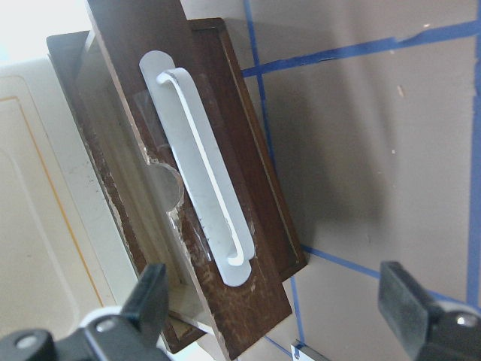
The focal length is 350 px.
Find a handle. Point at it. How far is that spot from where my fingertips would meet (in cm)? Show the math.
Where the fingertips would meet: at (271, 264), depth ≈ 15.9 cm
Handle: at (199, 174), depth ≈ 29.0 cm
Forward = object depth − fingertip depth = 29.0 − 15.9 = 13.1 cm
Right of the fingertips ≈ -5.0 cm
Down from the fingertips ≈ -4.3 cm
Straight-line distance = √(forward² + right² + down²) = √(13.1² + (-5.0)² + (-4.3)²) = 14.7 cm
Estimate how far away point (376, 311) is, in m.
0.41
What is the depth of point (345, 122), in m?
0.35
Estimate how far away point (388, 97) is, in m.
0.30
